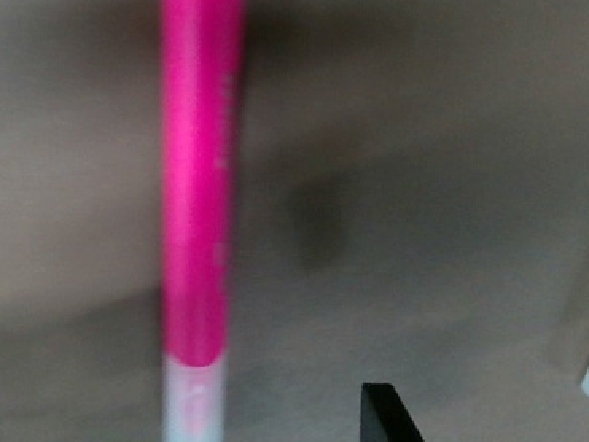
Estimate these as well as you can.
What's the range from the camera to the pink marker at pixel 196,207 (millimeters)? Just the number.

142

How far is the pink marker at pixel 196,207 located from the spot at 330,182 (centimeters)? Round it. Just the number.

4

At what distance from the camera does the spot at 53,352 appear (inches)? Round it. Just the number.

7

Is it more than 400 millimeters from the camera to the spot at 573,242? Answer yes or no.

No.

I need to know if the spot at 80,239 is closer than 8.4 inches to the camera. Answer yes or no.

Yes.

